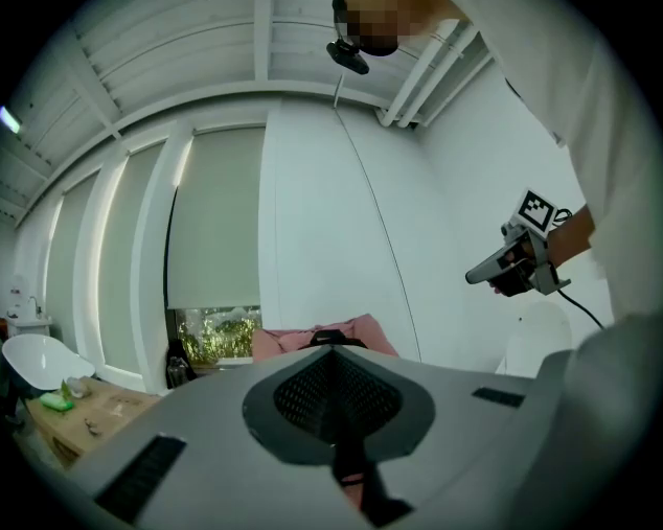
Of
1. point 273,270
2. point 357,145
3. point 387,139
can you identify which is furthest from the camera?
point 387,139

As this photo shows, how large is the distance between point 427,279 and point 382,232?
1.571 feet

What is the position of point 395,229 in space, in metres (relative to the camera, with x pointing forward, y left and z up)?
(1.032, -0.444, 0.246)

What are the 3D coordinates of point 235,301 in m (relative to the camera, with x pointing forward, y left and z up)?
(0.908, 0.615, -0.235)

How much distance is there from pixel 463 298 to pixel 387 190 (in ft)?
3.656

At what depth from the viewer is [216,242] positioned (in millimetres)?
934

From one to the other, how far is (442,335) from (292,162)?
165.9cm

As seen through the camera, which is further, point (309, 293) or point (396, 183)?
point (396, 183)

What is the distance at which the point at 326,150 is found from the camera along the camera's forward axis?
101.9 centimetres

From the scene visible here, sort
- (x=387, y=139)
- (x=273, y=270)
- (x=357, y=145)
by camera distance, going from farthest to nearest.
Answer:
1. (x=387, y=139)
2. (x=357, y=145)
3. (x=273, y=270)

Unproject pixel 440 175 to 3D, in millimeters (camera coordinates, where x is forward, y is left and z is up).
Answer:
(1223, -1052, 869)

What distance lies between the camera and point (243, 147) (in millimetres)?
1070

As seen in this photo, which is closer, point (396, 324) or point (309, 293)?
point (309, 293)

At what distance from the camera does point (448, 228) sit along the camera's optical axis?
1.187 metres

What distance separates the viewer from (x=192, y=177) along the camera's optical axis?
93.9 cm

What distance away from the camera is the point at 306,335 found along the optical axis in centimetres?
73.5

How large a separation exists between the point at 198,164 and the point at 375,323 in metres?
1.812

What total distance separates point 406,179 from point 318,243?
0.955 meters

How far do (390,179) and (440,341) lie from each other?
4.299 feet

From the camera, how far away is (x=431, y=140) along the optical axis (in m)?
1.214

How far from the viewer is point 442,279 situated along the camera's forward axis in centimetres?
107.4

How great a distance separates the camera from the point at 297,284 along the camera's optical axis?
826 millimetres
